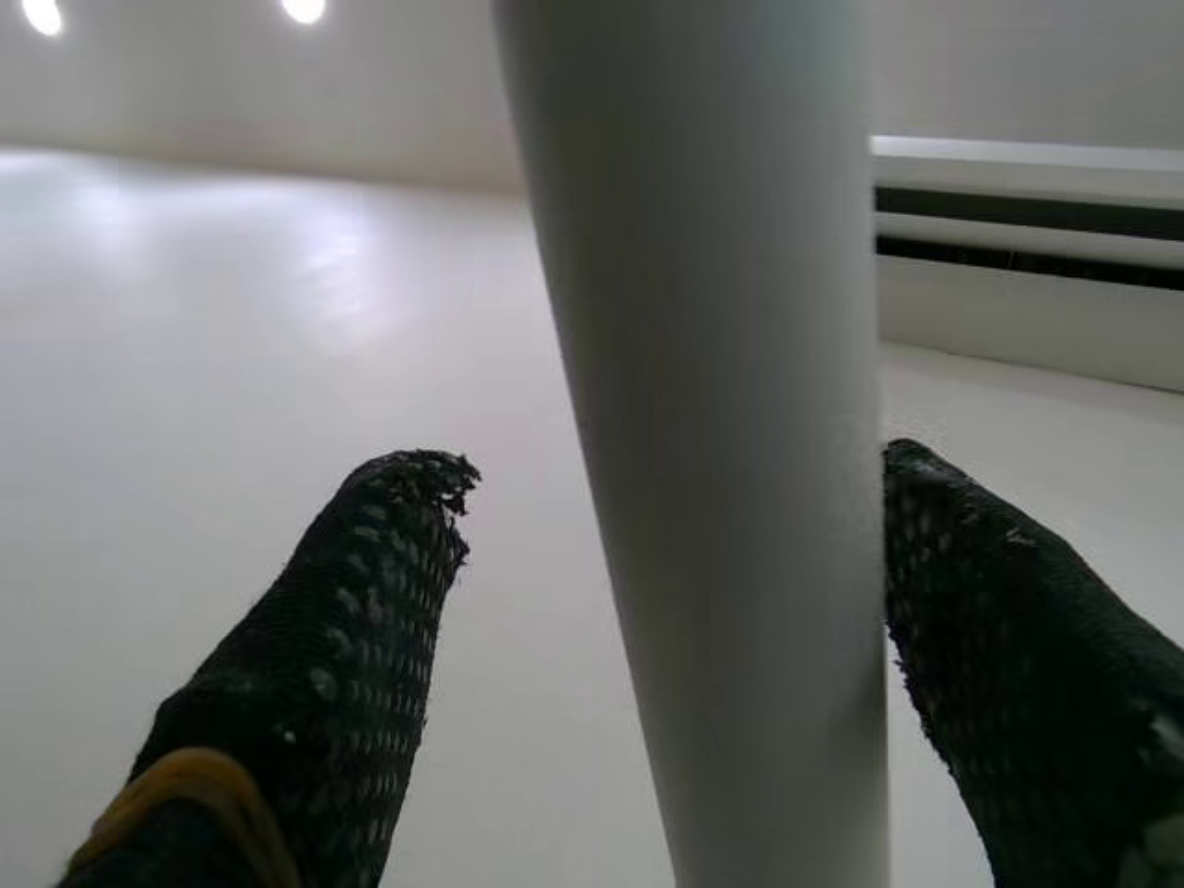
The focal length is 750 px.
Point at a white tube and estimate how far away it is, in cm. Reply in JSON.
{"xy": [692, 134], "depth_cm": 5.9}
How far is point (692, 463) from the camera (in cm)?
6.9
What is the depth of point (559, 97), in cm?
6.1
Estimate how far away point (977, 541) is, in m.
0.073
